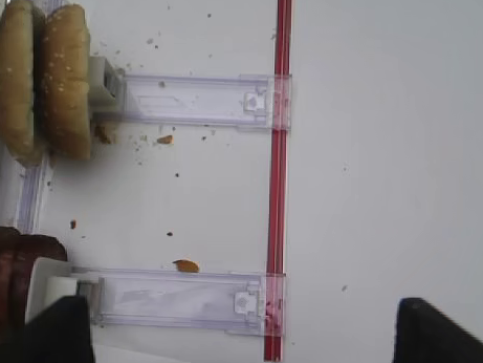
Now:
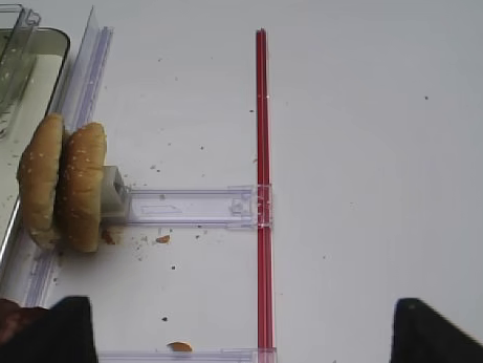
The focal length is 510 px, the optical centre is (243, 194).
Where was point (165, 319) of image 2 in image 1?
[170, 234]
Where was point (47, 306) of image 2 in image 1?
[44, 215]
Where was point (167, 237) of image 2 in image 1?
[169, 137]
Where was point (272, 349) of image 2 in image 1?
[282, 275]
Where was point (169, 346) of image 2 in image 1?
[175, 264]
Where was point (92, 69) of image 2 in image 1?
out of view
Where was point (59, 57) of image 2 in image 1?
out of view
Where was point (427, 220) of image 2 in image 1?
[469, 127]
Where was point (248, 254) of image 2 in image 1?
[261, 162]
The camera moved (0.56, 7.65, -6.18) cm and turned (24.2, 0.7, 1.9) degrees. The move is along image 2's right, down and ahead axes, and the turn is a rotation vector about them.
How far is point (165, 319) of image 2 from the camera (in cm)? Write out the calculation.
Match in image 1: (170, 234)
Lens distortion: small
Corrected for the turn = (170, 234) rotated by (-24.2, -0.7, -1.9) degrees = (159, 476)
Disparity in y = 476 - 319 = 157 px
Pixels from centre = 476 - 194 = 282 px
Depth = (focal length * move down - pixels from centre * move ahead) / disparity = (510 * 7.65 - 282 * (-6.18)) / 157 = (3901.5 - (-1742.76)) / 157 = 5644.26 / 157 = 36.0 cm
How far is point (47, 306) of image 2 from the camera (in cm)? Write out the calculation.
Match in image 1: (44, 215)
Lens distortion: small
Corrected for the turn = (44, 215) rotated by (-24.2, -0.7, -1.9) degrees = (17, 458)
Disparity in y = 458 - 306 = 152 px
Pixels from centre = 458 - 194 = 264 px
Depth = (focal length * move down - pixels from centre * move ahead) / disparity = (510 * 7.65 - 264 * (-6.18)) / 152 = (3901.5 - (-1631.52)) / 152 = 5533.02 / 152 = 36.4 cm
